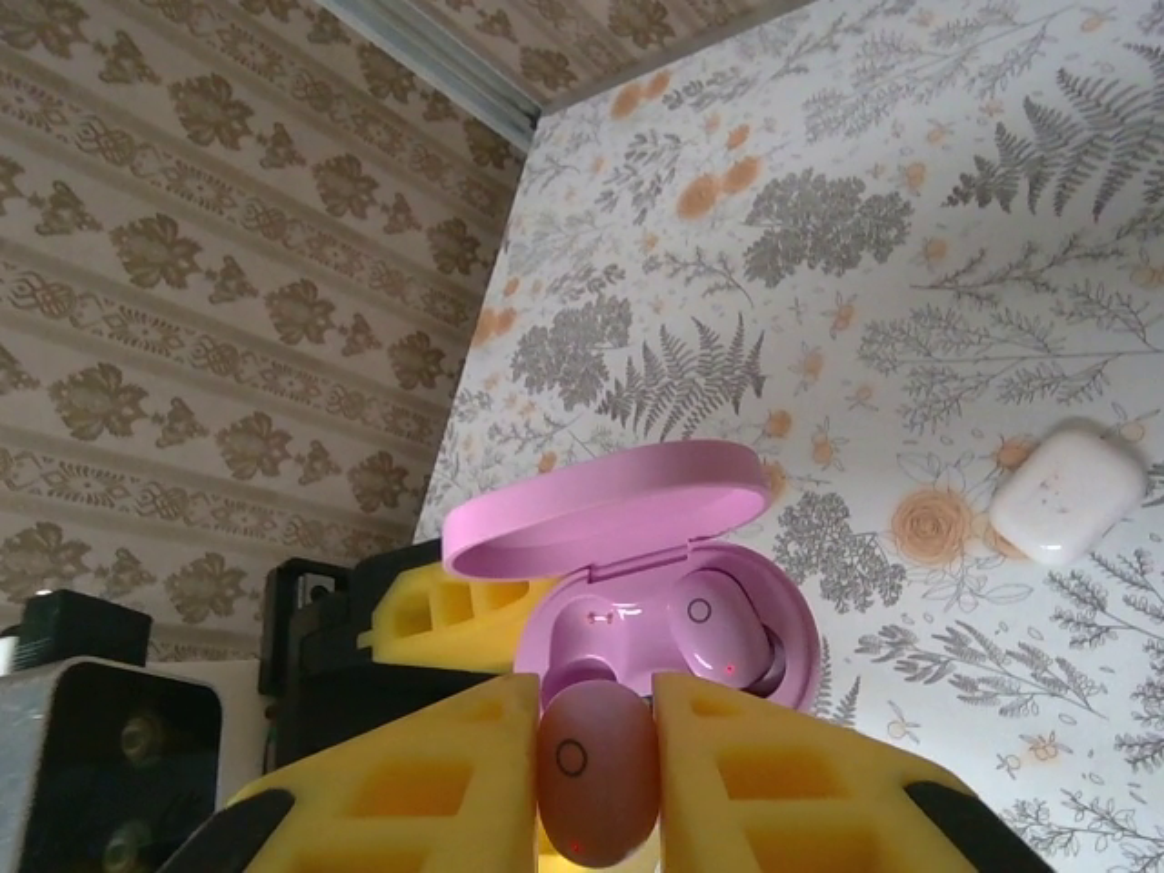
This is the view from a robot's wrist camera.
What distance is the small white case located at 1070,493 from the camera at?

roughly 0.311 m

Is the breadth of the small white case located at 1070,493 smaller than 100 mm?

yes

